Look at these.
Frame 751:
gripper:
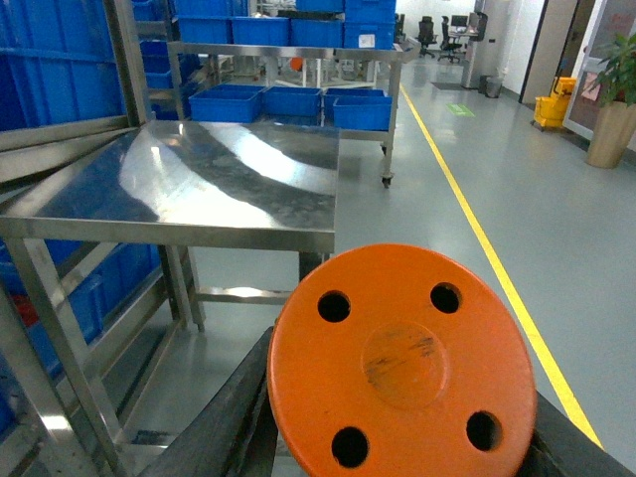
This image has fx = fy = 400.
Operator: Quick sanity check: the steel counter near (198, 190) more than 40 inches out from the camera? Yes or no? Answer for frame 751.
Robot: no
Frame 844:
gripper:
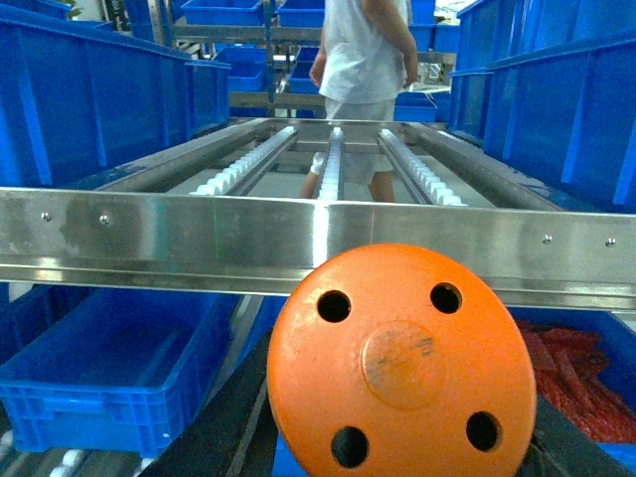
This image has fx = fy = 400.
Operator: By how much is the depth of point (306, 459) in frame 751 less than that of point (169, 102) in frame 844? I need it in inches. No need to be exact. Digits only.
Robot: 25
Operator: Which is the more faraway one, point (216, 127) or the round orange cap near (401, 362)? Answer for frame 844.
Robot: point (216, 127)
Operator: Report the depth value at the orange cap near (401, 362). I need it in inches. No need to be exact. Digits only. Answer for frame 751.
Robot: 3
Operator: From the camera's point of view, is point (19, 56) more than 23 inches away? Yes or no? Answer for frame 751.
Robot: yes
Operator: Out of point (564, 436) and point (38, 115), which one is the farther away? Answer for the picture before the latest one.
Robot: point (38, 115)
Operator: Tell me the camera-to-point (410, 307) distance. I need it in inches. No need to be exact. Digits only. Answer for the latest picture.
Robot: 3
